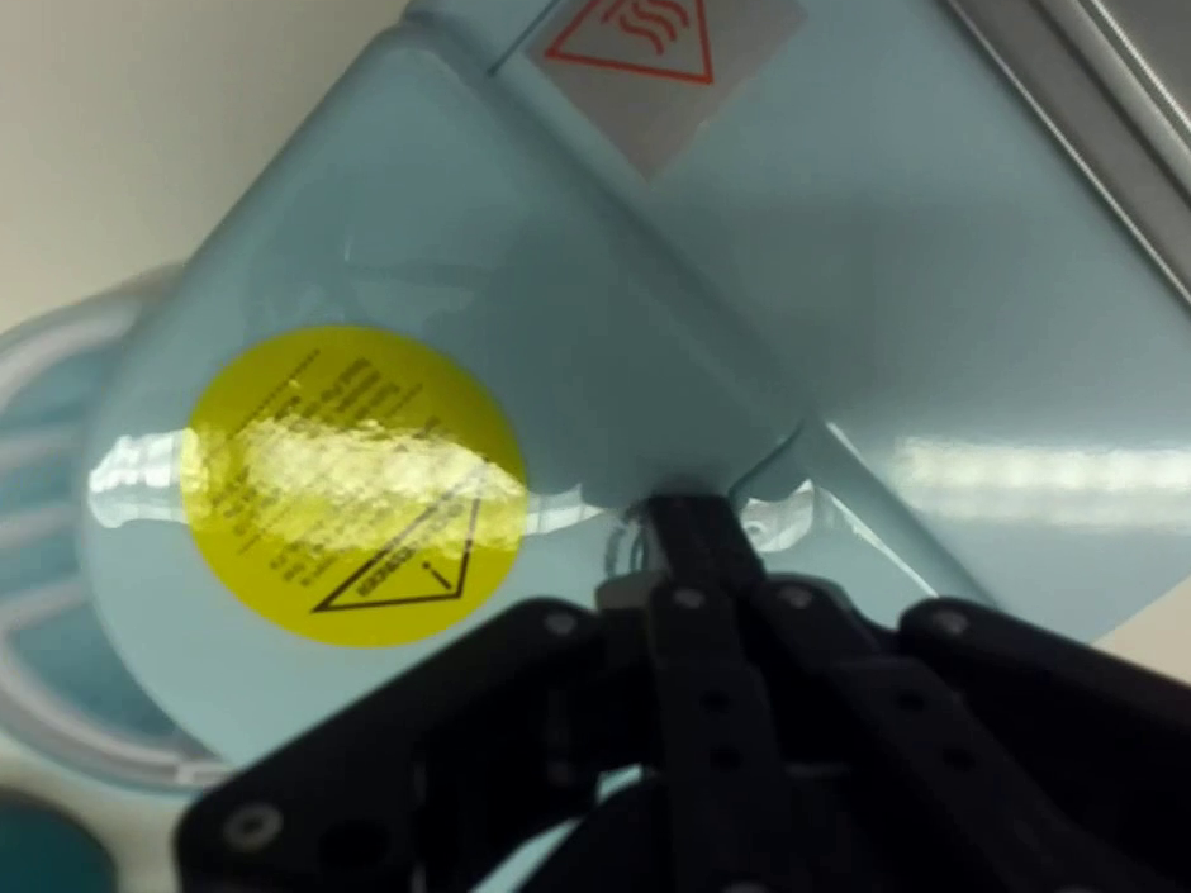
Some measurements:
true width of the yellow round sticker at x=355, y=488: 6.5 centimetres
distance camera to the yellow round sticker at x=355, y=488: 17.2 centimetres
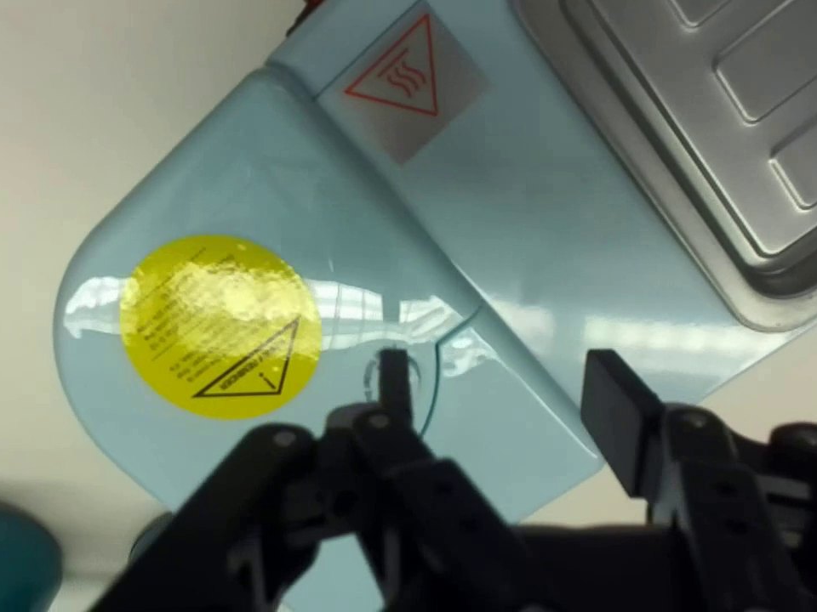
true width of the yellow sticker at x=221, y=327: 6.5 centimetres
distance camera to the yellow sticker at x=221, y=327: 20.0 centimetres
